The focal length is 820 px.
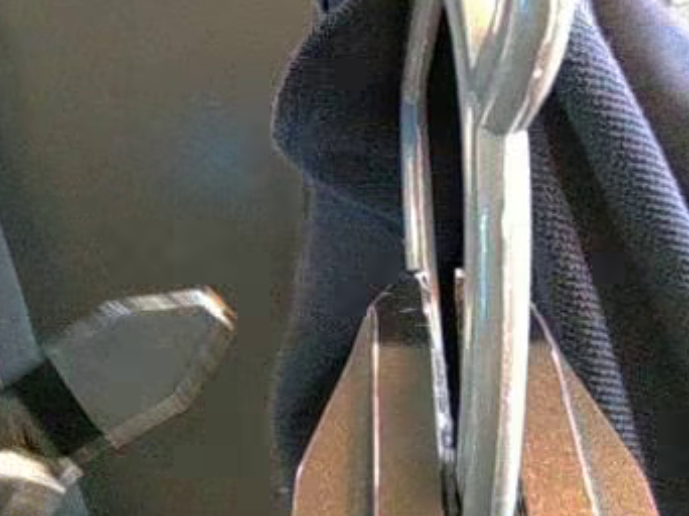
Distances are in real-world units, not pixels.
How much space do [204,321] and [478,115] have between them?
0.144 meters

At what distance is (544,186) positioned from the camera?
10.4 cm

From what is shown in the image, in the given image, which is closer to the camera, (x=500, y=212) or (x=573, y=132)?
(x=500, y=212)

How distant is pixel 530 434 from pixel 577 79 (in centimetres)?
5.0

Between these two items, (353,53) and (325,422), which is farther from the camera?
(353,53)

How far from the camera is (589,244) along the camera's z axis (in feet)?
0.339

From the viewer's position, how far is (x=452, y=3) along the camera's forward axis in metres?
0.067

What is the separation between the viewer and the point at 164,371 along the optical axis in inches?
7.76

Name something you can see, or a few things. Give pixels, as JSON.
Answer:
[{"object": "grey hanger", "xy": [498, 168]}]

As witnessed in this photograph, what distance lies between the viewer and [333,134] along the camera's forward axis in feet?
0.391

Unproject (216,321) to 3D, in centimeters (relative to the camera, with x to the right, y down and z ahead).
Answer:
(-3.0, 1.5, 19.7)

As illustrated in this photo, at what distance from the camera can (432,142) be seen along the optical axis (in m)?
0.106

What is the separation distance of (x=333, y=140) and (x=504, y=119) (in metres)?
0.062

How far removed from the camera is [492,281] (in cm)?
6.6

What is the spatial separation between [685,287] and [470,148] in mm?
51

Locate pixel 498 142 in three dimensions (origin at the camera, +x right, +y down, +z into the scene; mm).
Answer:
(12, -9, 62)

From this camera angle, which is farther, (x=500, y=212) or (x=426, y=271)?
(x=426, y=271)

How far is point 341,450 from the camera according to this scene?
0.075 metres
